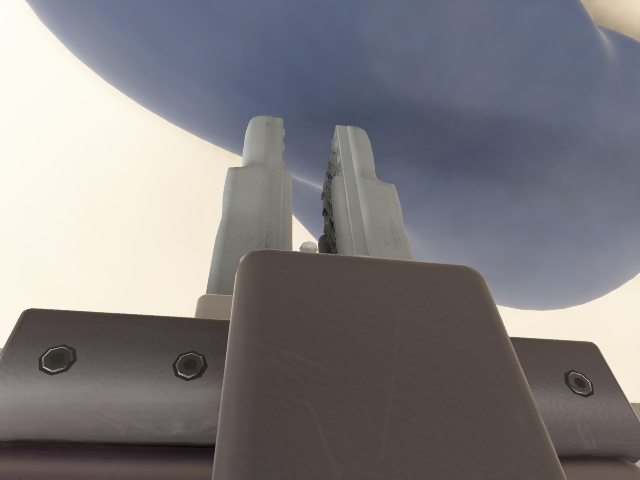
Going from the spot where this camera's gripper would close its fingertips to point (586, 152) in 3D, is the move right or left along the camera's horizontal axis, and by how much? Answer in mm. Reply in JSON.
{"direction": "right", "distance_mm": 115}

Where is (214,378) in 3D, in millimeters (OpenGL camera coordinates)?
(-15, -20, -67)

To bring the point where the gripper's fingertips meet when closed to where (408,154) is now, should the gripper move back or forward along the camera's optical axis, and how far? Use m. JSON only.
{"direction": "forward", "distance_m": 0.040}

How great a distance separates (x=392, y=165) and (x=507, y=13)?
69mm

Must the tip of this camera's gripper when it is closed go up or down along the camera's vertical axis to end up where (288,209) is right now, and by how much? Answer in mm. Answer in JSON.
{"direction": "down", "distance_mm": 20}

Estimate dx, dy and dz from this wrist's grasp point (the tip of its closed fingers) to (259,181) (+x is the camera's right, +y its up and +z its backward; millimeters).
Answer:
(-10, -12, 38)

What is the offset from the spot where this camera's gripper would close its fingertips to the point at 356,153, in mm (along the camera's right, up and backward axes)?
(16, -2, 21)

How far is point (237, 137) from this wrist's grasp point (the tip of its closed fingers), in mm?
53

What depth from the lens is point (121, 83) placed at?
186 mm

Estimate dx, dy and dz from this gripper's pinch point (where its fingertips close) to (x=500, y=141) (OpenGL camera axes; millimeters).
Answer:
(78, 13, -34)

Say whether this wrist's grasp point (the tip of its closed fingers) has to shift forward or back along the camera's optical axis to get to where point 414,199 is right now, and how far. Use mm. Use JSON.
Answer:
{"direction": "forward", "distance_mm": 58}

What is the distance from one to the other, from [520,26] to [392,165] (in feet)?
0.224

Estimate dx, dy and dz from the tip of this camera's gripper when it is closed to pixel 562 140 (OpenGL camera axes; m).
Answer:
(0.102, 0.013, -0.034)

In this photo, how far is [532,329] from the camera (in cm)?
33.0

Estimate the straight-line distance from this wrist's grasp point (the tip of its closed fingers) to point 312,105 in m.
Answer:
0.035

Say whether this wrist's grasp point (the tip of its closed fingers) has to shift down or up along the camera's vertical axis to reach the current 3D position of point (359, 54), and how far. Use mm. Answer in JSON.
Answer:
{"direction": "up", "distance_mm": 38}

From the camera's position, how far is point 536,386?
0.244 ft

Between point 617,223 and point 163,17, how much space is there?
0.694 ft

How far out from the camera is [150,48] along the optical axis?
0.558ft

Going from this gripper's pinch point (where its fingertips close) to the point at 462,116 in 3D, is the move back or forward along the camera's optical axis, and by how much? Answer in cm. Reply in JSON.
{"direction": "forward", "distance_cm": 2.7}
